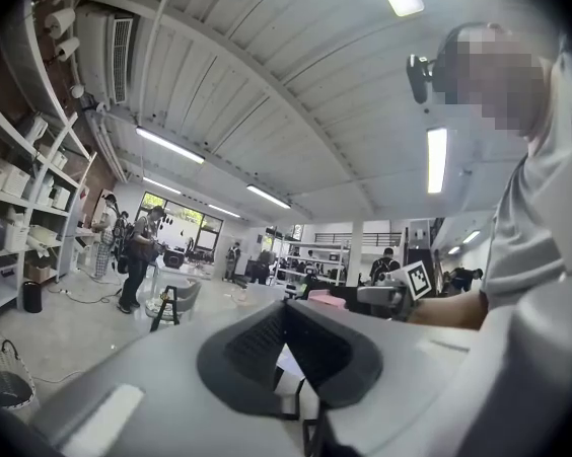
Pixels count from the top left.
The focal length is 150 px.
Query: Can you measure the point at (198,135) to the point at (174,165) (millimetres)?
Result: 1668 millimetres
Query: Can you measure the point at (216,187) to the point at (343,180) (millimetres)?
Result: 3456 millimetres
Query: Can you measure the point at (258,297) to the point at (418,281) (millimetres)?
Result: 1641 millimetres
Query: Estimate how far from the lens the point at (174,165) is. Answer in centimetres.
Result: 316.4 centimetres
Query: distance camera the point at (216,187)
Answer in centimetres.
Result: 418.1 centimetres
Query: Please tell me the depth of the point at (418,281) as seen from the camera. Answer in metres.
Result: 0.244 metres
